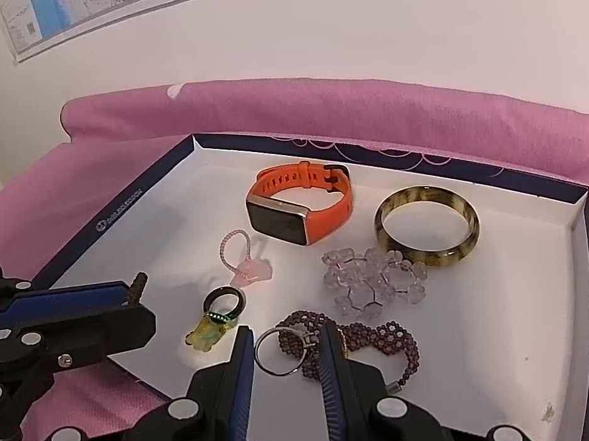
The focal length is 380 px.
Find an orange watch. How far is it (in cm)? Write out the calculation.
Pixel: (283, 220)
Edge pixels: (247, 195), (352, 208)
Span in the image = sqrt((352 - 247)^2 + (208 - 195)^2) = 106 px
Real span ≈ 6.3 cm
Distance = focal length * real span / span in the image = 380 * 6.3 / 106 = 22.6 cm
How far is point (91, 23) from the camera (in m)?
0.398
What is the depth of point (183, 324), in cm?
19.9
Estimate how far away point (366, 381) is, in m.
0.092
